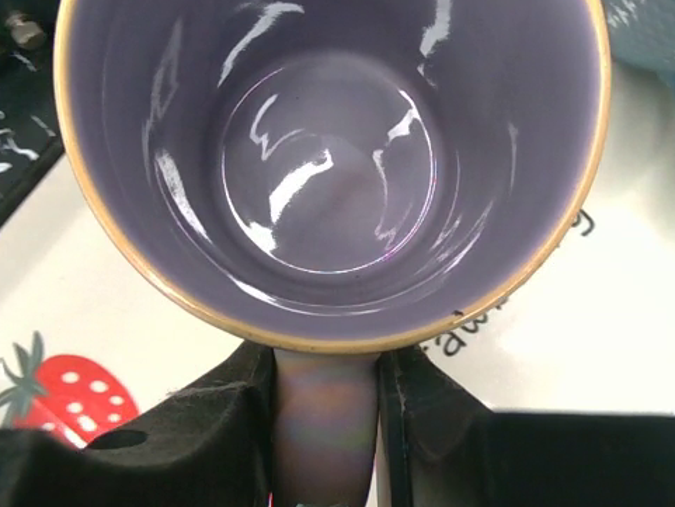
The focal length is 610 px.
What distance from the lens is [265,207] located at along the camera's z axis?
140mm

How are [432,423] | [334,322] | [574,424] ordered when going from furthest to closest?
[334,322] → [432,423] → [574,424]

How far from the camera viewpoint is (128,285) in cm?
24.7

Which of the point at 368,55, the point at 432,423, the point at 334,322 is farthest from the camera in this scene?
the point at 368,55

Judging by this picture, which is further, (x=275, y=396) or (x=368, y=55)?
(x=368, y=55)

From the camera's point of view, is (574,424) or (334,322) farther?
(334,322)

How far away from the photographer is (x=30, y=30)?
22.3 centimetres

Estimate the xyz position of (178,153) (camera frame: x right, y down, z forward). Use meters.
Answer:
(-0.032, -0.020, 0.126)

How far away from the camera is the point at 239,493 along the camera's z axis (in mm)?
86

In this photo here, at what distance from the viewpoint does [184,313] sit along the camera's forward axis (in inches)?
9.66

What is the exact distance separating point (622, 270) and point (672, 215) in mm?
28

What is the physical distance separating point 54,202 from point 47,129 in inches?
1.24

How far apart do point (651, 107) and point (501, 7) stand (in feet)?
0.49

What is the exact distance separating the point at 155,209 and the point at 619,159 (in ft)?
0.61

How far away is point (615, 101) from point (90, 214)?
209mm

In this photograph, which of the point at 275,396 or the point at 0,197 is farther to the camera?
the point at 0,197

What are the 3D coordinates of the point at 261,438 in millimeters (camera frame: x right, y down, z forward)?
(-13, 32, 106)

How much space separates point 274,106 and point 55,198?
0.14 m

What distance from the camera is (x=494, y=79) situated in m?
0.12

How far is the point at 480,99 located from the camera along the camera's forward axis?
0.12m

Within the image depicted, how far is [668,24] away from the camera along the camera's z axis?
0.16 m

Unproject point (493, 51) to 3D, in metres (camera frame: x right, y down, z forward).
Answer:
(0.029, -0.038, 0.113)

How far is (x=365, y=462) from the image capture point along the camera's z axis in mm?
119
